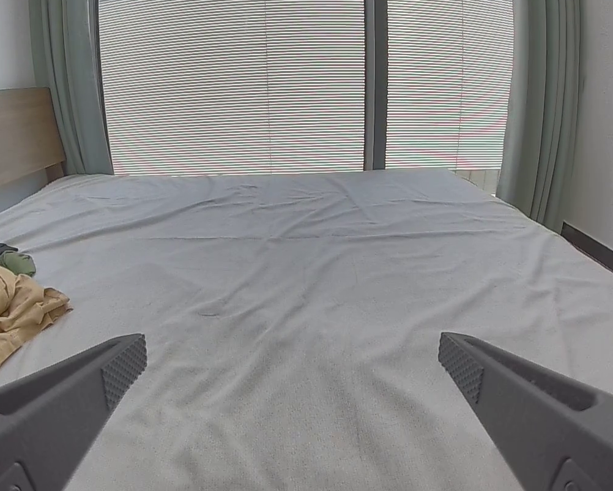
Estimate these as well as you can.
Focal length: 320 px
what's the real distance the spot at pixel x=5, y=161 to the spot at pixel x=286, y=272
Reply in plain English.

Taking depth into account, the spot at pixel x=5, y=161 and the spot at pixel x=286, y=272 are 129.5 cm apart.

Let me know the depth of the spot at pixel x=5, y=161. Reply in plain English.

The z-distance from the camera to the spot at pixel x=5, y=161 is 96.7 cm.

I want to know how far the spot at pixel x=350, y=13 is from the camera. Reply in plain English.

From the look of it, the spot at pixel x=350, y=13 is 125.9 cm from the camera.

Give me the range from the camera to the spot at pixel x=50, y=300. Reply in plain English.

Looking through the camera, the spot at pixel x=50, y=300 is about 51.3 cm away.

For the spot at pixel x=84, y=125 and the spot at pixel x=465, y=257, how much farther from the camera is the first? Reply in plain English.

Along the depth axis, the spot at pixel x=84, y=125 lies beyond the spot at pixel x=465, y=257 by 53.8 cm.

